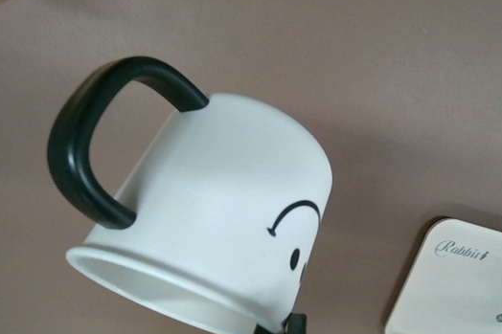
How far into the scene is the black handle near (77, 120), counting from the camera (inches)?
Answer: 3.9
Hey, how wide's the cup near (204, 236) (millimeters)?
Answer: 99
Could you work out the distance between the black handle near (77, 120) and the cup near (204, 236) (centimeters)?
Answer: 4.8
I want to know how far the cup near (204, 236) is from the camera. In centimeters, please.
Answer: 11.9
